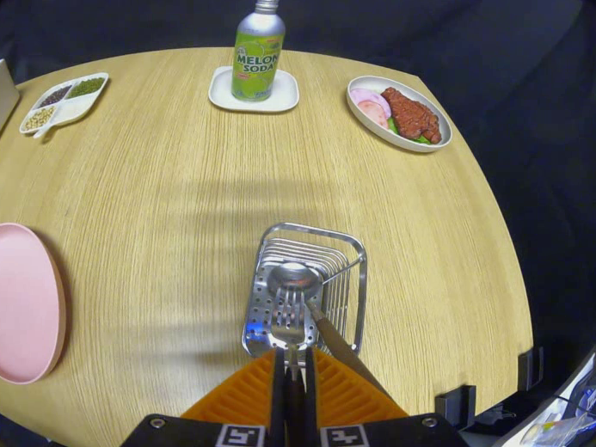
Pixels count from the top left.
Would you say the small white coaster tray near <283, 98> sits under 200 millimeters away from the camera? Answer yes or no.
no

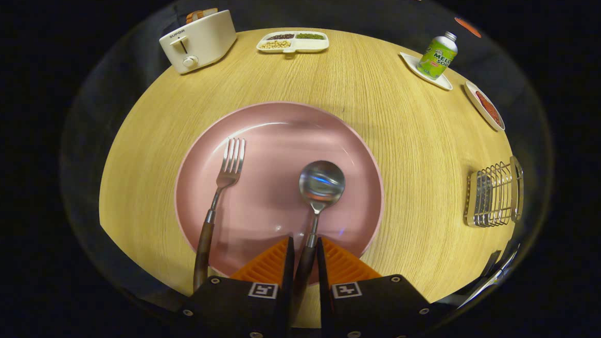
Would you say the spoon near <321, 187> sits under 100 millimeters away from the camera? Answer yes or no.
no

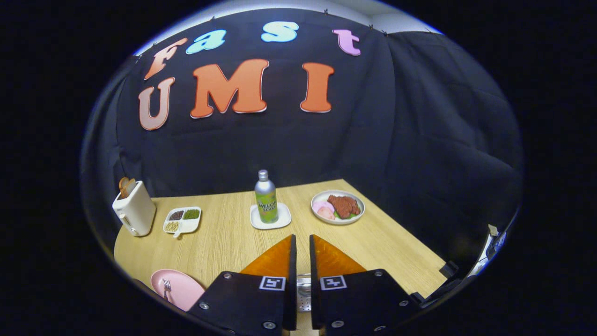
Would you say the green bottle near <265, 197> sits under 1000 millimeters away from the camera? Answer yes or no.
yes

